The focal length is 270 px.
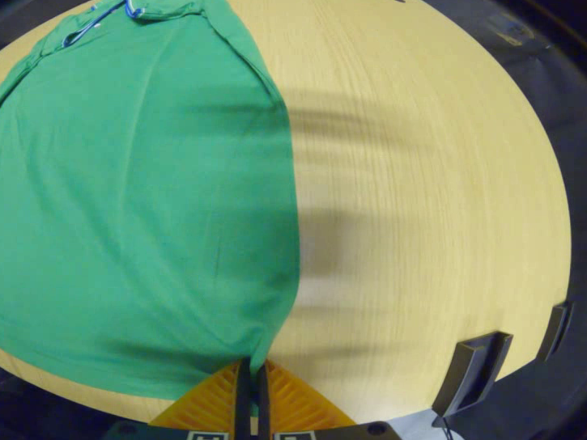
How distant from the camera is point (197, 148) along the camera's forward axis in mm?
127

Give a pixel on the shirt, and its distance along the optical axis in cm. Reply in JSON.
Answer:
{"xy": [129, 194], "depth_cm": 11.8}

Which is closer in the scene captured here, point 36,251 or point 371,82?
point 36,251

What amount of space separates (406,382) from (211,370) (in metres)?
0.124

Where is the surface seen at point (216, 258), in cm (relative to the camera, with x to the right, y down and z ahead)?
(-3.7, 2.1, 12.2)

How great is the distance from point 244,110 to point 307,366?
16.6 centimetres

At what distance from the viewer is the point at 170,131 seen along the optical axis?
0.126 meters

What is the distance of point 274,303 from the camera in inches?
4.86

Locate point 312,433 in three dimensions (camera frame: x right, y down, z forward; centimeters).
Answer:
(1.0, 7.5, 5.5)

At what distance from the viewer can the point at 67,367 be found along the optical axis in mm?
100

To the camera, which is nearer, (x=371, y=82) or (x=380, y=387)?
(x=380, y=387)

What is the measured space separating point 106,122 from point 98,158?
0.029 metres

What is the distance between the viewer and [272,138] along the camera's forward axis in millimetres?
134

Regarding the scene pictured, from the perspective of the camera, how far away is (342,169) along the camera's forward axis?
5.49 inches

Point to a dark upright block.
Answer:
(473, 371)

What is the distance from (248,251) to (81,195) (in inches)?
4.19

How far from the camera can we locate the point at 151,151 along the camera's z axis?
0.123m

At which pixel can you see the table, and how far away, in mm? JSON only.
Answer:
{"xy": [428, 194], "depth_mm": 145}

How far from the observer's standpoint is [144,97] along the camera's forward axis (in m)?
0.127
